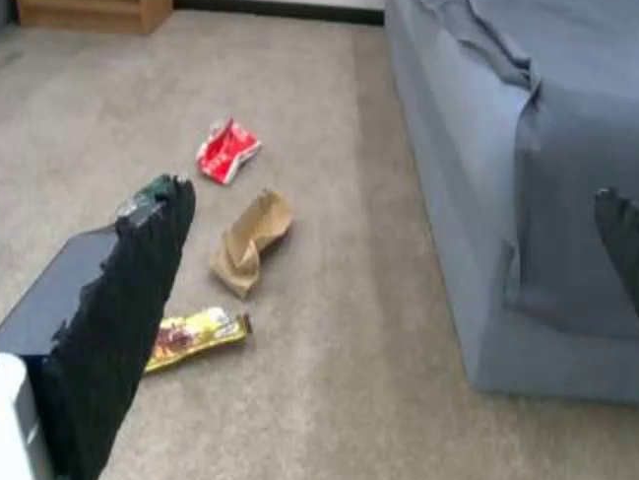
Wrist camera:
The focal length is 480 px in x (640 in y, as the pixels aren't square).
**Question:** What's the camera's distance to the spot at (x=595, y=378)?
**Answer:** About 55.9 centimeters

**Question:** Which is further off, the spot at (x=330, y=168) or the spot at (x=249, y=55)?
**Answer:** The spot at (x=249, y=55)

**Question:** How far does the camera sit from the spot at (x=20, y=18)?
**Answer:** About 156.5 centimeters

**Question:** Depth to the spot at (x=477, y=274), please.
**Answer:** About 57.2 centimeters

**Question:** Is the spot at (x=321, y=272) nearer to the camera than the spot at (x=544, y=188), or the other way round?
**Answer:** The spot at (x=544, y=188)

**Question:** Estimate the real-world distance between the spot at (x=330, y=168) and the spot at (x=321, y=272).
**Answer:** About 28.8 centimeters

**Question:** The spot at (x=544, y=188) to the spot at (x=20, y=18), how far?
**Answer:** About 170.5 centimeters

